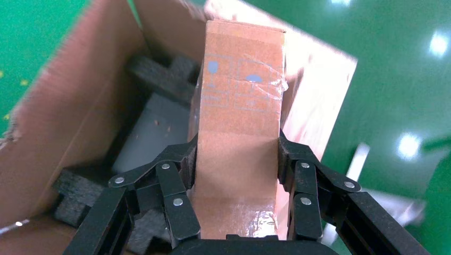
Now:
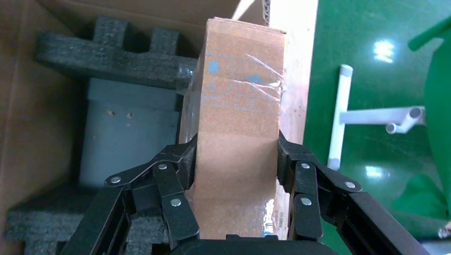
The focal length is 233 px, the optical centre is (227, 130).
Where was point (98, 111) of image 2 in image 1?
[148, 117]
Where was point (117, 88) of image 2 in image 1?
[169, 106]
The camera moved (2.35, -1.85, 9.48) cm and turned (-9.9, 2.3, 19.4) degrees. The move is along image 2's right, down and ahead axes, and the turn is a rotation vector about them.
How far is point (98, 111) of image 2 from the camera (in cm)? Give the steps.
Match in image 1: (148, 117)
Lens distortion: small
With the camera's turn undone = (148, 117) rotated by (9.9, -2.3, -19.4) degrees = (130, 106)
Parallax in x = 130 - 98 = 32 px
Pixels from centre = 130 - 227 = -97 px
Depth = (focal length × move right - pixels from centre × move ahead) / parallax = (233 × 2.35 - (-97) × 9.48) / 32 = (547.55 - (-919.56)) / 32 = 1467.11 / 32 = 45.8 cm
